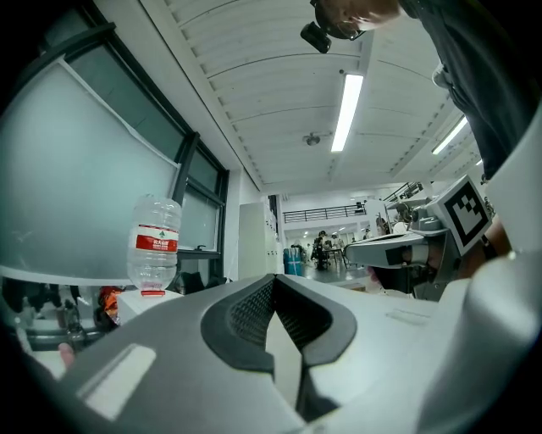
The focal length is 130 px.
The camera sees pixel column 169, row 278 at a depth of 18.0 in.
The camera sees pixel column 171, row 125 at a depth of 42.5 in.
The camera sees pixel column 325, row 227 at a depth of 217.9 in.
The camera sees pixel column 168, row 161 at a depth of 41.1 in.
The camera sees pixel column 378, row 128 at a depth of 59.2 in.
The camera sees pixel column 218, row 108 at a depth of 49.7 in.
